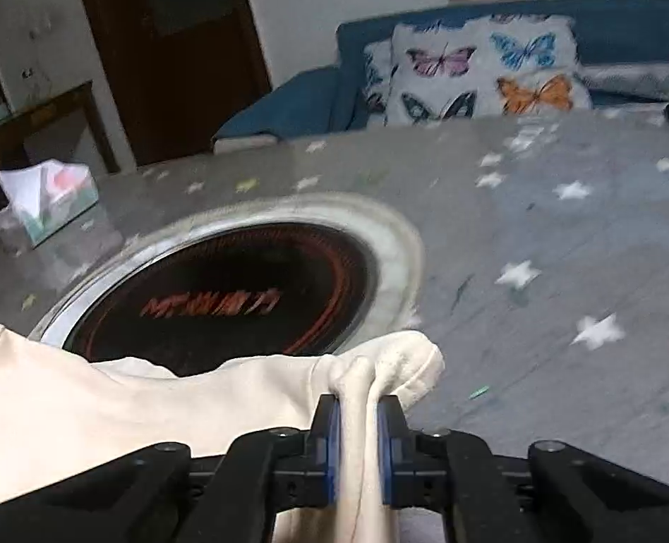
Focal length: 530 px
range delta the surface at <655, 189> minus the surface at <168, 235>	-5.6 in.
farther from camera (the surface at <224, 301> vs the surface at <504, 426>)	The surface at <224, 301>.
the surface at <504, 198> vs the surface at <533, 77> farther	The surface at <533, 77>.
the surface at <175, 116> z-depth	98.3 in.
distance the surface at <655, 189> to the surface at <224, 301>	13.0 in.
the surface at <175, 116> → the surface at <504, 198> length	95.6 in.
